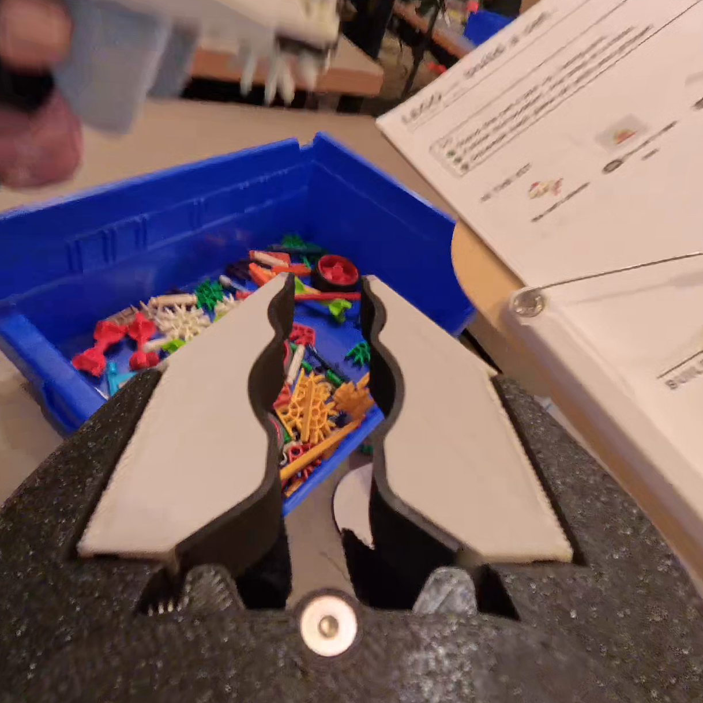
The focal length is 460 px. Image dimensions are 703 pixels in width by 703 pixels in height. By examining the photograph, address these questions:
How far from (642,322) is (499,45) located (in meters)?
0.18

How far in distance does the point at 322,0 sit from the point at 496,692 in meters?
0.15

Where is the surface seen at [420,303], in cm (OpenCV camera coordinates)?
(6.2, -4.5, 41.8)

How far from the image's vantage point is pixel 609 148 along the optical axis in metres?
0.21

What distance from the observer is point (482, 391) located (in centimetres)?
9.2

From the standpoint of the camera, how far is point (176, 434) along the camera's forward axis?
0.08 meters

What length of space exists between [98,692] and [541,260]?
211 mm

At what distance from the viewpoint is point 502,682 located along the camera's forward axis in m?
0.05

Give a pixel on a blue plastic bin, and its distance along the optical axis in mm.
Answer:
[149, 236], 310 mm

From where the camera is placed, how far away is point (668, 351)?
0.593ft

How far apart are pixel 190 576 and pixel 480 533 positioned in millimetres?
39

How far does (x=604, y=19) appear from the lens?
23.9cm

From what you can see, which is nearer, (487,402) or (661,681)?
(661,681)

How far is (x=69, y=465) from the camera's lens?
73 mm

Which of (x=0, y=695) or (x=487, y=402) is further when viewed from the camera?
(x=487, y=402)

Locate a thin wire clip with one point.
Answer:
(529, 304)

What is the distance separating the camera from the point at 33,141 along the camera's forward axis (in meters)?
0.15

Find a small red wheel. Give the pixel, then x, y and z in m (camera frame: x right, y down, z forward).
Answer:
[335,272], at (-0.015, -0.074, 0.420)

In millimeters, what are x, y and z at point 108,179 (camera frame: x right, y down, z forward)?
(-235, -169, 431)
